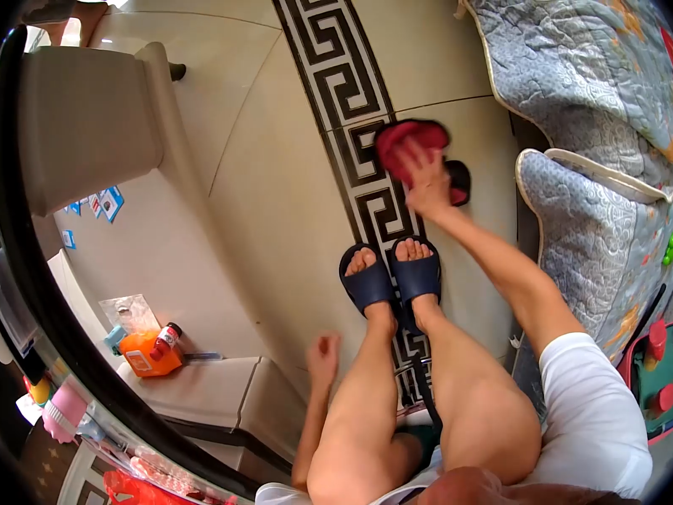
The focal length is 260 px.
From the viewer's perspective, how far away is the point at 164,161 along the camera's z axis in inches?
14.08

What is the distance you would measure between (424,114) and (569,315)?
1.532 feet

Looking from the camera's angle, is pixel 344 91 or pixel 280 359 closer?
pixel 344 91

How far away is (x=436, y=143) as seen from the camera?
42.6 cm

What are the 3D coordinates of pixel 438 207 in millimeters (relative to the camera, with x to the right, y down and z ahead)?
(180, -79, 425)

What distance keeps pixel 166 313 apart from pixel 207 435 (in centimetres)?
34.1

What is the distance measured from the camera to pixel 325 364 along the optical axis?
1.507 feet

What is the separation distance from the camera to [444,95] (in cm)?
50.9

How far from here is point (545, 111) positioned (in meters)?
0.215

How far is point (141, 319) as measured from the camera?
52.8 centimetres

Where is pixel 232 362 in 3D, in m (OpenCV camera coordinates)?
(-0.239, 0.254, 0.520)

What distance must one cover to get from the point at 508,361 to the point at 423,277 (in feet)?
1.475

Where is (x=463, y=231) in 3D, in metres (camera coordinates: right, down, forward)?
(0.200, -0.031, 0.373)

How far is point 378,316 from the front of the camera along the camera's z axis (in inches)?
20.72

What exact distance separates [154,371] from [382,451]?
1.922 feet

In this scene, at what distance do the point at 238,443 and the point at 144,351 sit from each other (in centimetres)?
32.5

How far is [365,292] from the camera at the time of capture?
0.563 metres

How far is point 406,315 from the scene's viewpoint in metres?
0.605

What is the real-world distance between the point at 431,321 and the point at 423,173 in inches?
10.94
